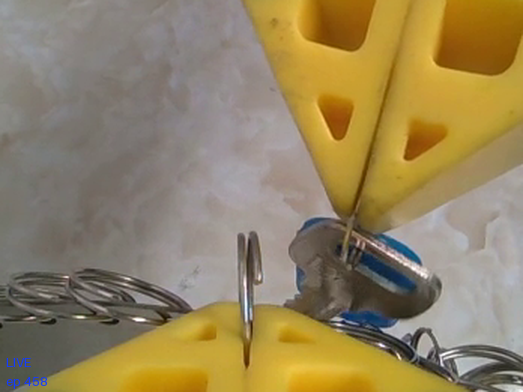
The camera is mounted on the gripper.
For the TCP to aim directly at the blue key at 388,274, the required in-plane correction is 2.3 centimeters right and 0.7 centimeters up.
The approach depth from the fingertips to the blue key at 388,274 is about 0.7 centimeters.
